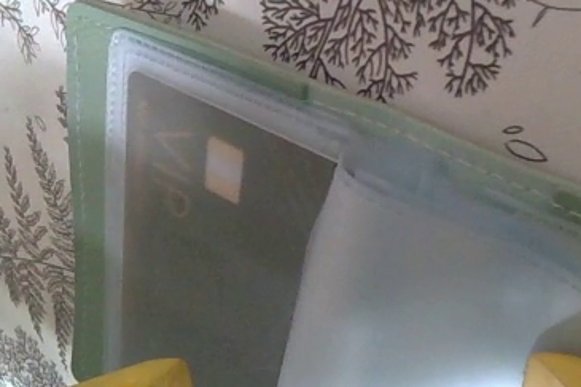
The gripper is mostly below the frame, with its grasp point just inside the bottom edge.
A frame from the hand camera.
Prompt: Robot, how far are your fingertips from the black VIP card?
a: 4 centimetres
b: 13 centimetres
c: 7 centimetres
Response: a

